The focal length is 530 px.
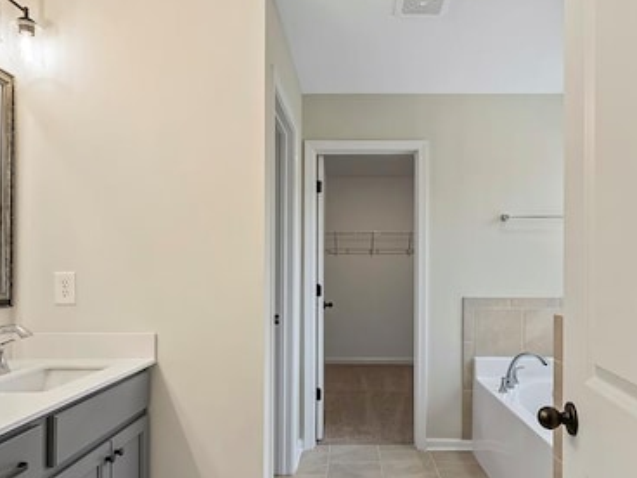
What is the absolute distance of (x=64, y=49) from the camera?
7.27ft

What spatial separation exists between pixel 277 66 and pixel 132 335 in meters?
1.36

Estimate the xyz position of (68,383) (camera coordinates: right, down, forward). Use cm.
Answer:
(-83, 49, 182)

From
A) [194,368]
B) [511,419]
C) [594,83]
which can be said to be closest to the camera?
[594,83]

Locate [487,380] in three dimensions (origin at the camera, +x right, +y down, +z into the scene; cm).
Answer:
(110, 92, 336)

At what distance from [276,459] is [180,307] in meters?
1.42

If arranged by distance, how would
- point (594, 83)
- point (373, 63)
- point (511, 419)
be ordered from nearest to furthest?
point (594, 83)
point (511, 419)
point (373, 63)

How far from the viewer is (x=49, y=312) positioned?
85.2 inches

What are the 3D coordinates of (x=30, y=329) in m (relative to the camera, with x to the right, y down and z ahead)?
(-1.12, 0.36, 2.16)

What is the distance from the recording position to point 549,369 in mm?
3395

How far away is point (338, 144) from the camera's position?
11.9ft

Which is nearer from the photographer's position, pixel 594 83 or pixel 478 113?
pixel 594 83

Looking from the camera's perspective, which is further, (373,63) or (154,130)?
(373,63)

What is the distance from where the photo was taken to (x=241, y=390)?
6.86 ft

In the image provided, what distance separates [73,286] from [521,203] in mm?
2760

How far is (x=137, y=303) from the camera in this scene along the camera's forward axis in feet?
7.02

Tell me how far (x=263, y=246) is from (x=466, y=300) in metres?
1.90

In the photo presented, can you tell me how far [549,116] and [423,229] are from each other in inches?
45.1

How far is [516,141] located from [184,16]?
235cm

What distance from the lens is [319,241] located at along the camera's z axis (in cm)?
370

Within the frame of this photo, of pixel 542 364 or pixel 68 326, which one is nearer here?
pixel 68 326

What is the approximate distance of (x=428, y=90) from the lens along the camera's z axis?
3576mm

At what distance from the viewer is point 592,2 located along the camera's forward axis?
875mm
